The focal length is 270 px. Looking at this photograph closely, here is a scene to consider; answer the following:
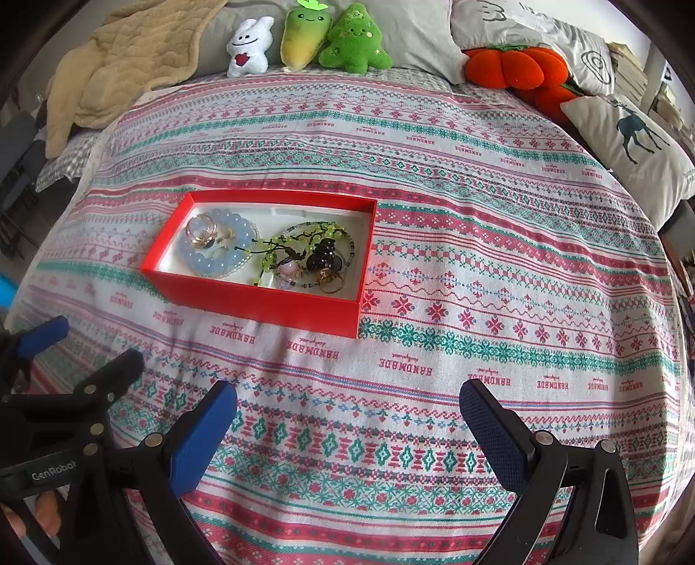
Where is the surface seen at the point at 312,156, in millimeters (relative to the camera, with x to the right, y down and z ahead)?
(-41, -173, 275)

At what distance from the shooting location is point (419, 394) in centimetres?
18.7

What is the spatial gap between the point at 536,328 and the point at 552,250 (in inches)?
4.57

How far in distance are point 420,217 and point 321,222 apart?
109 millimetres

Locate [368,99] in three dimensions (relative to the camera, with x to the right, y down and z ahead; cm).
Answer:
(3.1, -32.5, 33.1)

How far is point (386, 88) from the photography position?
33.9cm

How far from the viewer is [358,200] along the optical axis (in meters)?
0.196

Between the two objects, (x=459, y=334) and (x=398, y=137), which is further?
(x=398, y=137)

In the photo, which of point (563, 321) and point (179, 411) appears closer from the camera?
point (179, 411)

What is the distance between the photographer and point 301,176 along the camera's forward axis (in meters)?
0.271

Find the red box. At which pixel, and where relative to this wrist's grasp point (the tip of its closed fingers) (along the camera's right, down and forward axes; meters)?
(269, 304), offset (-0.055, -0.037, 0.049)

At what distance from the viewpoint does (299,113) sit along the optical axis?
13.00 inches

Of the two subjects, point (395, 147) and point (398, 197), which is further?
point (395, 147)

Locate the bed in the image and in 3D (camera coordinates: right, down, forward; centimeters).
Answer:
(478, 217), at (14.1, -9.5, 25.6)

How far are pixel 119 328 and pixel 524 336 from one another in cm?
38.6

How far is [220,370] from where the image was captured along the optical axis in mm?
191

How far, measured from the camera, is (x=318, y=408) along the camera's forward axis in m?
0.180

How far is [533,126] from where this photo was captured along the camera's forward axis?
282 mm

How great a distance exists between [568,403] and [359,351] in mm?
203
